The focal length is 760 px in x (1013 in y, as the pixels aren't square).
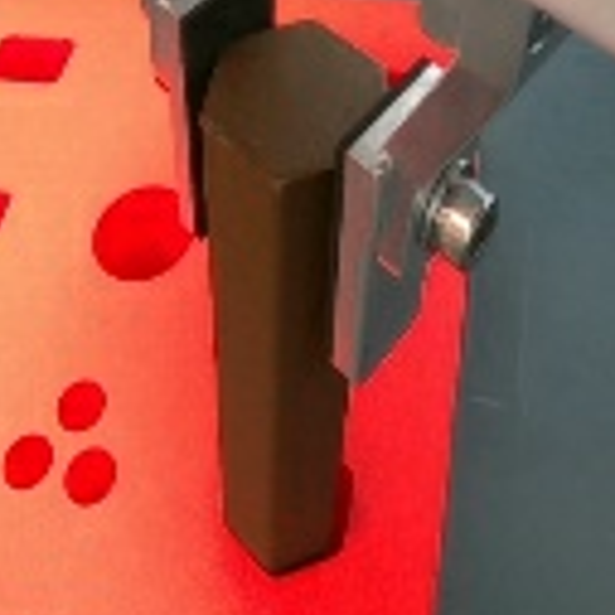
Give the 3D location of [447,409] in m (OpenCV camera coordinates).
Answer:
(0.040, 0.022, 0.219)

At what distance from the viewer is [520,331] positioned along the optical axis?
0.975ft

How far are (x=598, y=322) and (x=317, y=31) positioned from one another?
194mm

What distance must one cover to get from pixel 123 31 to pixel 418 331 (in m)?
0.171

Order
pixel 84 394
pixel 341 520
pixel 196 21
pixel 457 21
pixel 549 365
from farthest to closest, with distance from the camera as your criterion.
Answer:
pixel 549 365, pixel 84 394, pixel 341 520, pixel 196 21, pixel 457 21

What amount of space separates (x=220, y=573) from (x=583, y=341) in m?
0.167

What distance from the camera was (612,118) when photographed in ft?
1.177

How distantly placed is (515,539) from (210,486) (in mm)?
108

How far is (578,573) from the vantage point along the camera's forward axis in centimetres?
24.5

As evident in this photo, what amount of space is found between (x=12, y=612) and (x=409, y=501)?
10.8cm

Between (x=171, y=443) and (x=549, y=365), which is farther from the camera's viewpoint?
(x=549, y=365)

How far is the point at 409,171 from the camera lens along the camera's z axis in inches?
4.54

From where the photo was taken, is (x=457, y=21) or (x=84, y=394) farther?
(x=84, y=394)

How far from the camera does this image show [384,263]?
0.400 ft

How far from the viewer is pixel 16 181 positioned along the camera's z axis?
27.7cm

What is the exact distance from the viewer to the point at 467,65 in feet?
0.380

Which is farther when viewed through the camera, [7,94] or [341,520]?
[7,94]

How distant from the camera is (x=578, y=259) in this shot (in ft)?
1.035

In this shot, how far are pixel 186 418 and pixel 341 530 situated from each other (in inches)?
2.07

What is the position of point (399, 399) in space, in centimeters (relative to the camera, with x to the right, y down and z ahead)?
(2.6, 2.0, 22.1)

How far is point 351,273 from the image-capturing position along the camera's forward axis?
0.127 metres

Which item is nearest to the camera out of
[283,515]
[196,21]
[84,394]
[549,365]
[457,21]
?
[457,21]

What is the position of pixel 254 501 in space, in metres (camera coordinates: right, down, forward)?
(-0.013, 0.036, 0.182)
